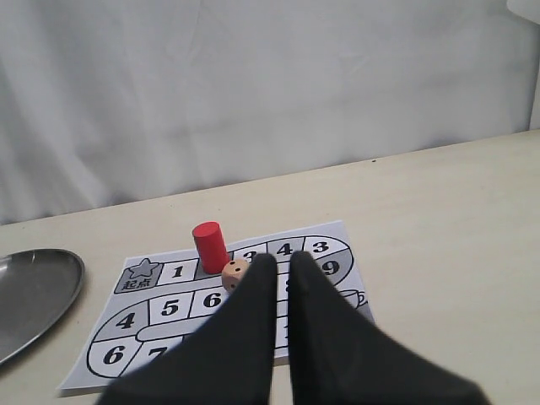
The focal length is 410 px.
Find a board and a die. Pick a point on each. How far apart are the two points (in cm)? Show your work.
Board: at (164, 295), depth ≈ 48.5 cm
Die: at (234, 269), depth ≈ 45.4 cm
Difference in the image plane ≈ 9.2 cm
Depth difference = 48.5 − 45.4 = 3.1 cm
Straight-line distance = √(difference in the image plane² + depth difference²) = √(9.2² + 3.1²) = 9.7 cm
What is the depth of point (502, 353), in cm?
33.2
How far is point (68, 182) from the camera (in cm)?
74.9
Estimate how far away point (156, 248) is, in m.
0.59
